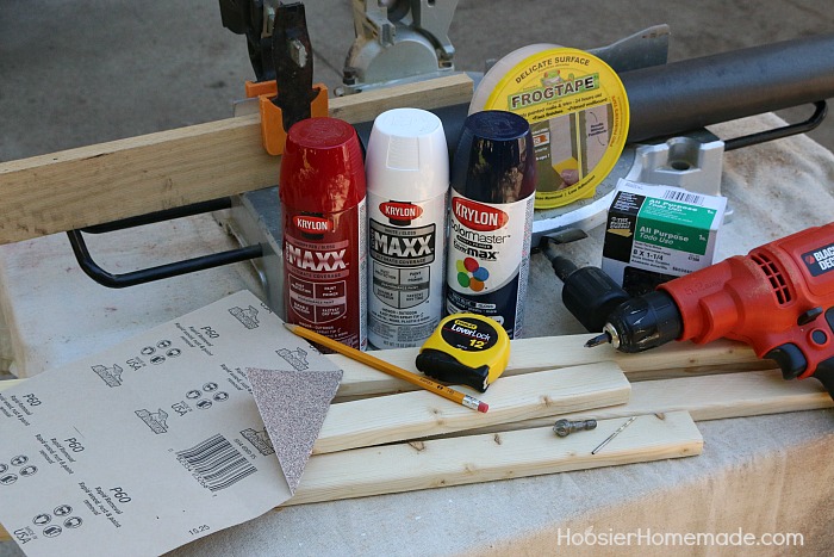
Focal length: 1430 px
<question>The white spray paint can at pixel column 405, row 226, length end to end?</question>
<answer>7.6 inches.</answer>
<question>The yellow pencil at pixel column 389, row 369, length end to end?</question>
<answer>7.0 inches.</answer>
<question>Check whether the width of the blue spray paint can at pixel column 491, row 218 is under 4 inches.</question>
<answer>Yes.</answer>
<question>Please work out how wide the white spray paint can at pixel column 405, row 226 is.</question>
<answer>2.4 inches.</answer>
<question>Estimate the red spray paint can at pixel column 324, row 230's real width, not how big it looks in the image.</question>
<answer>2.5 inches.</answer>
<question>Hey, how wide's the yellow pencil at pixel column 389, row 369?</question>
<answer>0.3 inches.</answer>
